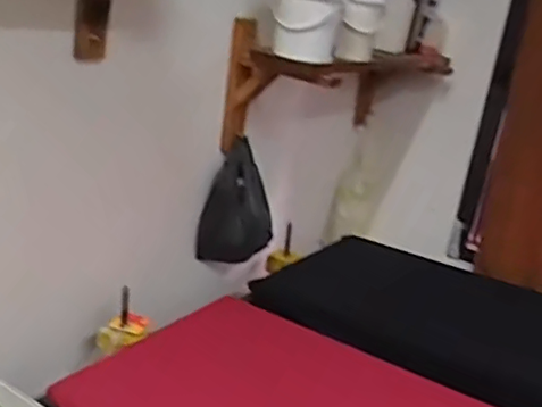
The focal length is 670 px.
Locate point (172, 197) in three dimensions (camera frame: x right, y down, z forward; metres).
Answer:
(-0.188, -0.012, 1.263)

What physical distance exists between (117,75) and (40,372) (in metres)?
0.529

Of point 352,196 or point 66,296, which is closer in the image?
point 66,296

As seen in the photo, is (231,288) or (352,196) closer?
(231,288)

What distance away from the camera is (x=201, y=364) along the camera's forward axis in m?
1.053

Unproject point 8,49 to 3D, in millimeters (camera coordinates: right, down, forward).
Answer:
(-375, -220, 942)

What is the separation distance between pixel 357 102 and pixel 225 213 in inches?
19.87

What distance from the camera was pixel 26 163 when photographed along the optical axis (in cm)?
104.1

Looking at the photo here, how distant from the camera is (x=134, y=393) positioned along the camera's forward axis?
982 millimetres

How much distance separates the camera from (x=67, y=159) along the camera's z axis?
1.077 m

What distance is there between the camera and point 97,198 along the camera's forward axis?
3.756ft

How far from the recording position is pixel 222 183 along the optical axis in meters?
1.339

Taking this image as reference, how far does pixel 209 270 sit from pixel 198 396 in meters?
0.374

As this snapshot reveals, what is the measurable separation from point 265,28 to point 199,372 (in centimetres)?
59.4

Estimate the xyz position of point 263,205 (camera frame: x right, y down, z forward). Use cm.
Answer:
(-1.6, 0.4, 132.5)

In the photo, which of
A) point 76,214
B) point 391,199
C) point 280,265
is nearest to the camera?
point 76,214

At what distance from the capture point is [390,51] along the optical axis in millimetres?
1511

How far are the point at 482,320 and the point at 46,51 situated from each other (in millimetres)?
1063

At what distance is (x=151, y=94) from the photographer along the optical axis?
3.585 feet

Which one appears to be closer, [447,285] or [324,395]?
[324,395]

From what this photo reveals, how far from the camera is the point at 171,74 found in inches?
42.21

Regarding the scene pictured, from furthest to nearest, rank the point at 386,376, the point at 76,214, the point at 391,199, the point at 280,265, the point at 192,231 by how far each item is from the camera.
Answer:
the point at 391,199 > the point at 280,265 > the point at 192,231 > the point at 76,214 > the point at 386,376

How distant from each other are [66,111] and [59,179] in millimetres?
117
